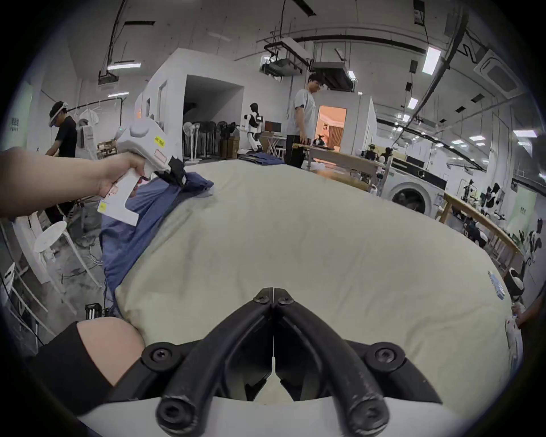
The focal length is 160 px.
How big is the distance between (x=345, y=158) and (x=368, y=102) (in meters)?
5.335

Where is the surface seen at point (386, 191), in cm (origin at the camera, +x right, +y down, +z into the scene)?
(100.5, -24.5, 119.9)

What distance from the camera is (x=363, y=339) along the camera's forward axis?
15.9cm

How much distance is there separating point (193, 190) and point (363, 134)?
630.3cm

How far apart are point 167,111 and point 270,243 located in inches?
173.28

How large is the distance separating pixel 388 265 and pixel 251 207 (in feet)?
1.272

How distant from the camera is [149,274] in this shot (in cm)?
20.9

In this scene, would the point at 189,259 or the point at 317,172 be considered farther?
the point at 317,172

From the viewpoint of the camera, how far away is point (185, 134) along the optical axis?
11.036 feet

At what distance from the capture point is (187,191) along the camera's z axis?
0.492 metres

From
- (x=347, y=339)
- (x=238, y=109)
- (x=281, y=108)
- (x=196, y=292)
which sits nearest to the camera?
(x=347, y=339)

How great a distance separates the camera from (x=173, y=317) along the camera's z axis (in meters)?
0.163

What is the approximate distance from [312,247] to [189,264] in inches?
9.73

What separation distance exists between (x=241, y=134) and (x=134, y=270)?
5182mm

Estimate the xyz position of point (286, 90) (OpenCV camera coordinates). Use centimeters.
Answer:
(51.2, -492.3, 494.9)

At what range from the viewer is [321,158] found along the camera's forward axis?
159.5cm

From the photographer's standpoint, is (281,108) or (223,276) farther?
(281,108)

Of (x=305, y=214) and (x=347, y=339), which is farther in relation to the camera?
(x=305, y=214)

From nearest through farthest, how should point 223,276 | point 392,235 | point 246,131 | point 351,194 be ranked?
1. point 223,276
2. point 392,235
3. point 351,194
4. point 246,131

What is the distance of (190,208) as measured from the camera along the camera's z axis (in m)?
0.416

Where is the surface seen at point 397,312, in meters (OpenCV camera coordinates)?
(0.213, 0.161, 0.193)

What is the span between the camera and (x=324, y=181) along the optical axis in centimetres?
88.6

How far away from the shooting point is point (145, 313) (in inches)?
5.97
